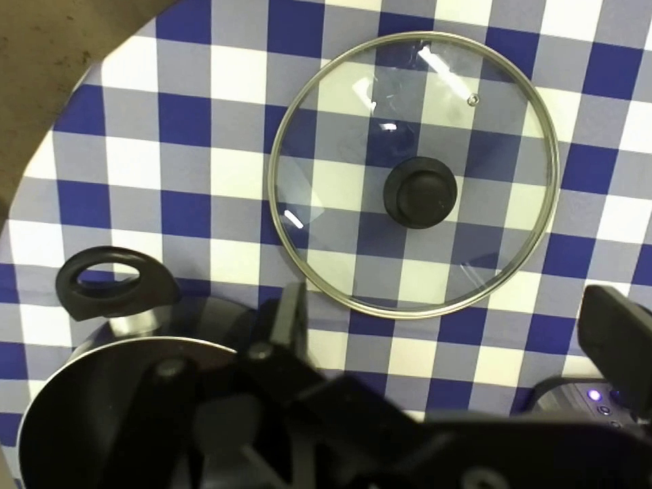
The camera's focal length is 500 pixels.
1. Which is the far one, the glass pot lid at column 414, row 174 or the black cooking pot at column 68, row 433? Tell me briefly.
The black cooking pot, I'd say.
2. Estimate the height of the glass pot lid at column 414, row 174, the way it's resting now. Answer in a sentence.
I'd say 5.5 cm.
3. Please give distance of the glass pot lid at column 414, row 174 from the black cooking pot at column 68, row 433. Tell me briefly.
Straight line: 38.1 cm.
